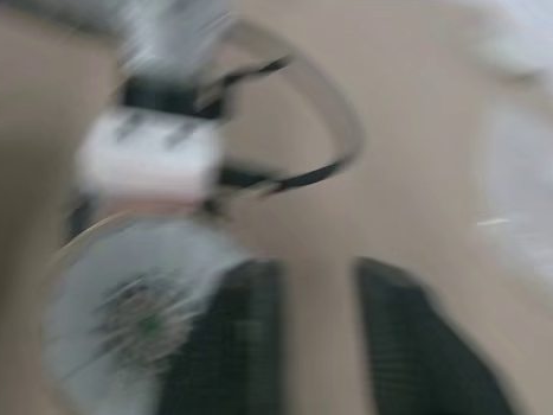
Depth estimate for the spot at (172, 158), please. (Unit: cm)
Approximately 18.5 centimeters
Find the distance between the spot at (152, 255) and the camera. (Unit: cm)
Approximately 13.5 centimeters
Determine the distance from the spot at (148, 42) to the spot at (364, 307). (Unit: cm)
Approximately 19.6 centimeters
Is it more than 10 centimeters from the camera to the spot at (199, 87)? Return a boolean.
True
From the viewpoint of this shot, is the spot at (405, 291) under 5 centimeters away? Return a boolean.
False
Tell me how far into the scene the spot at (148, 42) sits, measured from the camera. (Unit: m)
Approximately 0.230 meters
